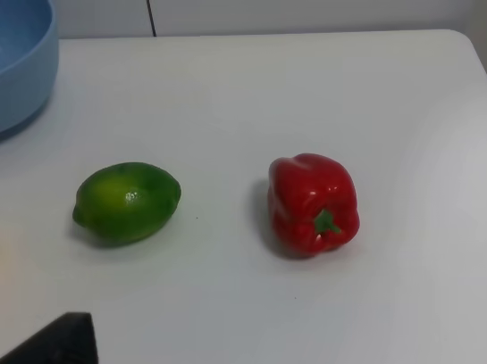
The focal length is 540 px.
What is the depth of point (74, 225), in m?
0.462
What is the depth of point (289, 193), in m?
0.418
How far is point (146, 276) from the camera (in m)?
0.431
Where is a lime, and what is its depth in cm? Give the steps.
Position in the image: (126, 202)
Opposite edges: (93, 235), (158, 166)
Size in the image = sqrt((158 - 93)^2 + (235 - 166)^2) = 95 px
Actual size: about 7.5 cm
Depth = focal length * actual size / size in the image = 540 * 7.5 / 95 = 42.6 cm
